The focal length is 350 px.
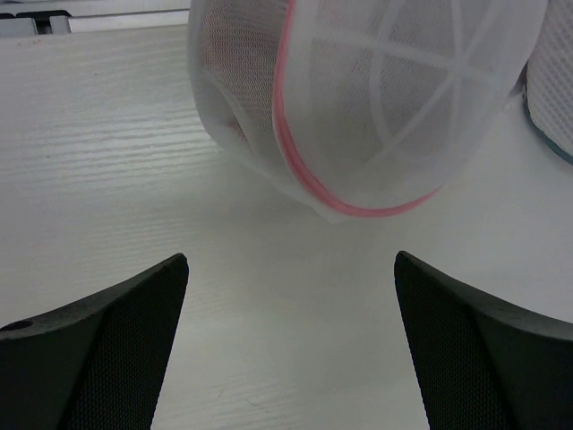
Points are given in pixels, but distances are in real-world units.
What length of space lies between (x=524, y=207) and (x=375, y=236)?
12.4 centimetres

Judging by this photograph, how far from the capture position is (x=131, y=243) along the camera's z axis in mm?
228

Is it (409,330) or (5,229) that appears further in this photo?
(5,229)

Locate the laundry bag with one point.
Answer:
(358, 99)

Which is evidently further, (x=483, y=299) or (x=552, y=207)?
(x=552, y=207)

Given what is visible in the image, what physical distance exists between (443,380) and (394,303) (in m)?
0.168

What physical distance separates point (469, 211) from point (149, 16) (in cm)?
25.5

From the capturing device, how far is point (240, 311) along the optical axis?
0.247 m

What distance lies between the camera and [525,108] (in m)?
0.259

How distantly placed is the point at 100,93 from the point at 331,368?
24.6 centimetres

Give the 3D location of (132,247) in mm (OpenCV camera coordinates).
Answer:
(-104, 20, 228)

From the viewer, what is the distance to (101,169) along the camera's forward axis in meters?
0.218

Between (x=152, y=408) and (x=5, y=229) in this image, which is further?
(x=5, y=229)

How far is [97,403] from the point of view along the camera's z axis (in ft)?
0.269

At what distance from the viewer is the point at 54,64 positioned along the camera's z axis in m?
0.205

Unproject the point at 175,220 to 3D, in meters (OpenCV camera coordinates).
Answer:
(-0.076, 0.003, 0.230)

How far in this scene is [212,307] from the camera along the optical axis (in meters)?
0.243

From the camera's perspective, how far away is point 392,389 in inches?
10.89
